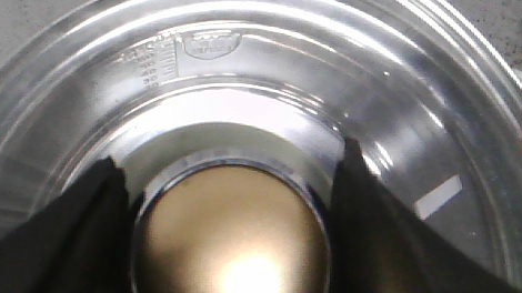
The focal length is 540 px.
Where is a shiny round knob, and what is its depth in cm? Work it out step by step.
Position in the image: (231, 266)
Edge pixels: (133, 280), (329, 250)
Apparent size = sqrt((329 - 133)**2 + (280 - 250)**2) = 198 px
Real size ~ 3.7 cm
Distance = focal length * real size / apparent size = 540 * 3.7 / 198 = 10.1 cm
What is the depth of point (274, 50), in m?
0.18
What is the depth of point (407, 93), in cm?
18.1
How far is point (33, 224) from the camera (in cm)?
8.8
